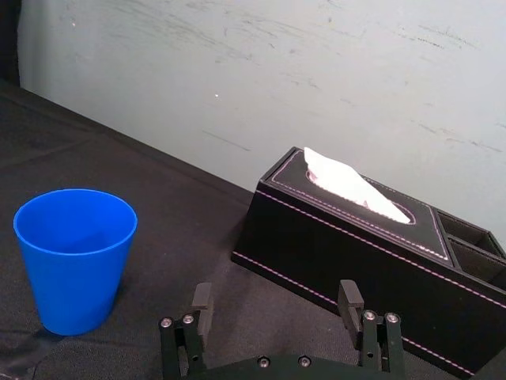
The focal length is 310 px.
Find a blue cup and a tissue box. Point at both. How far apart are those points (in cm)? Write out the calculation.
Blue cup: pixel (74, 233), depth ≈ 21.8 cm
Tissue box: pixel (432, 269), depth ≈ 24.3 cm
Offset across the image ≈ 26.9 cm
Depth offset = 24.3 − 21.8 = 2.5 cm
Total distance = √(offset across the image² + depth offset²) = √(26.9² + 2.5²) = 27.0 cm
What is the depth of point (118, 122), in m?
0.793
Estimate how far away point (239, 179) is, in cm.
73.9
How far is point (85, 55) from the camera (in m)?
0.751
